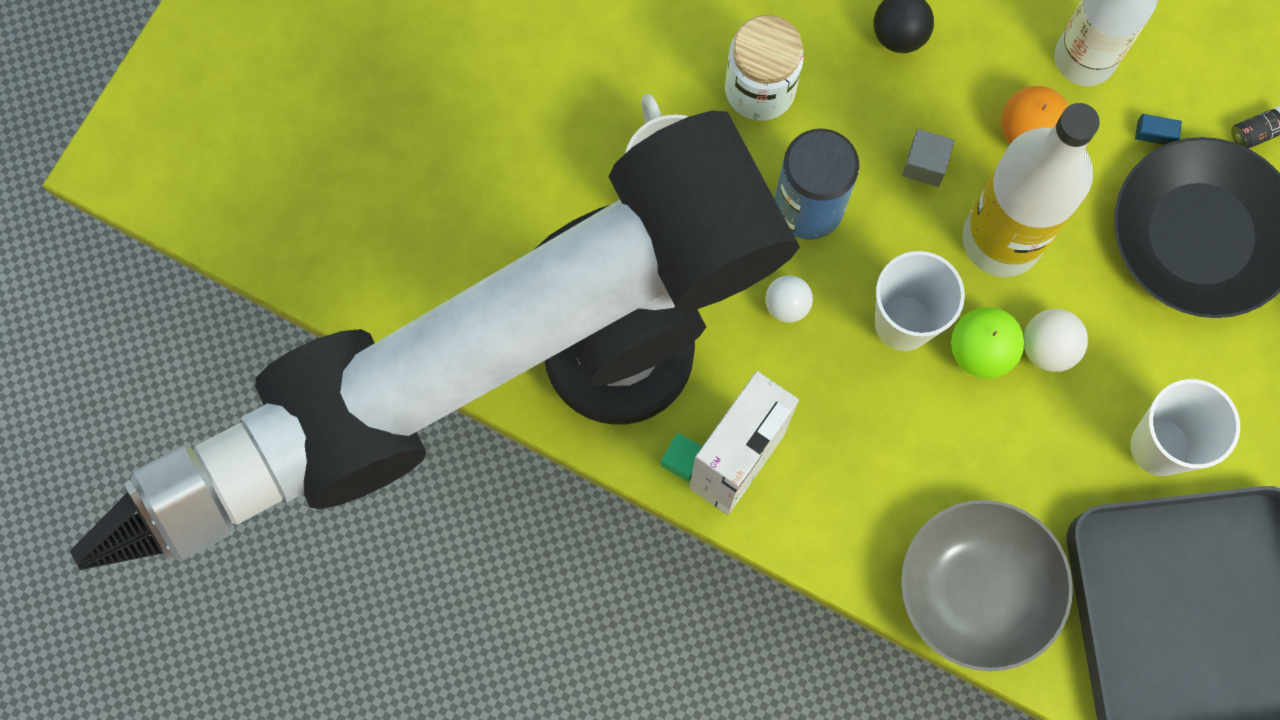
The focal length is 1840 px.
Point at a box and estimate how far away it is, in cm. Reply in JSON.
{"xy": [742, 442], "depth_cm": 150.1}
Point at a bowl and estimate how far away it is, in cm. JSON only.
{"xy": [987, 585], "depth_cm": 162.9}
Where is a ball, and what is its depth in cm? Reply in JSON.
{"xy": [903, 24], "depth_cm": 170.1}
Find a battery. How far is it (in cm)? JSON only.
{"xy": [1257, 128], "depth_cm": 170.8}
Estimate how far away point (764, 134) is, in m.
1.73
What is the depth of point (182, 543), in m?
1.48
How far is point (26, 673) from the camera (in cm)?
250.6
